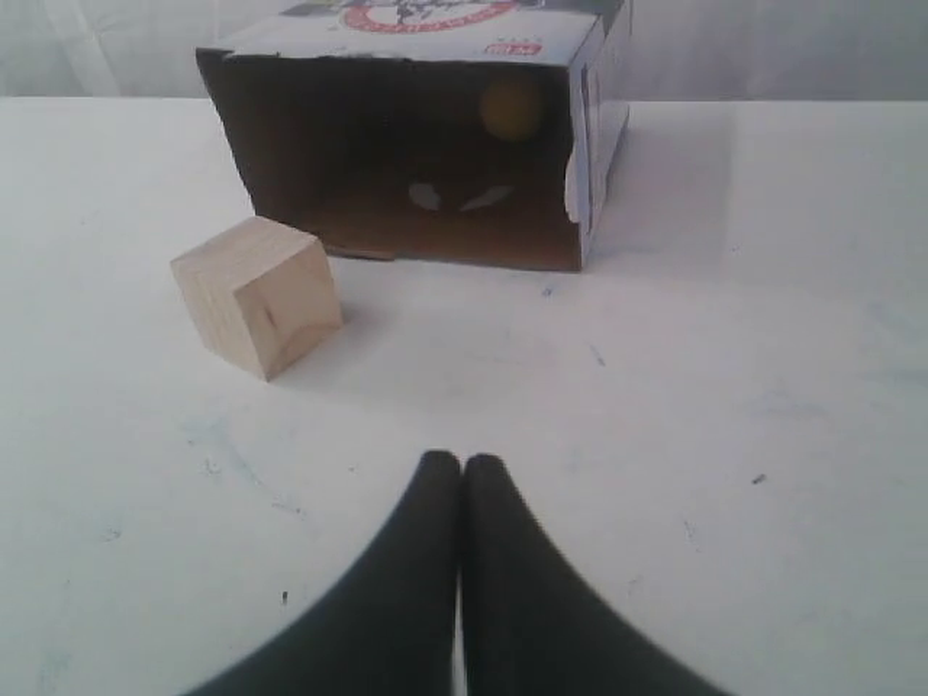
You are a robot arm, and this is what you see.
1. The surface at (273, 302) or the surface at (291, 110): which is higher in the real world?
the surface at (291, 110)
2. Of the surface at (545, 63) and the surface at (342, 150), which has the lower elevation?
the surface at (342, 150)
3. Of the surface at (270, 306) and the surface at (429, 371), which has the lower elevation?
the surface at (429, 371)
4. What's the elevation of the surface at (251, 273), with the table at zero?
6.3 centimeters
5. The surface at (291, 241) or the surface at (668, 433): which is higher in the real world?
the surface at (291, 241)
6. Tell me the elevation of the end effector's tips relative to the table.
16.1 centimeters
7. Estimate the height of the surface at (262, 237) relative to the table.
6.3 centimeters
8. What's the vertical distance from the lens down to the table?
25.8 centimeters
